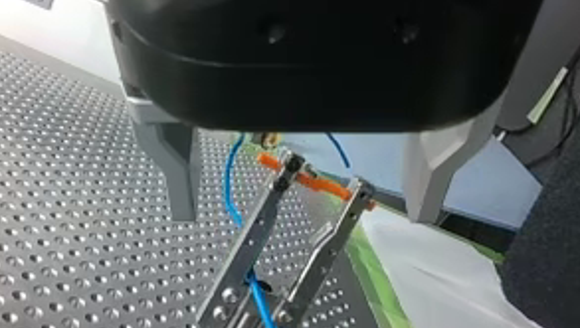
range pixel (34, 182) to pixel (280, 321) (cm): 31.4
range to pixel (452, 285) (cm): 72.1
pixel (34, 182) observed depth (cm): 43.9
measured depth of pixel (145, 249) (cm): 42.7
farther from lens, pixel (280, 321) or pixel (32, 16): pixel (32, 16)
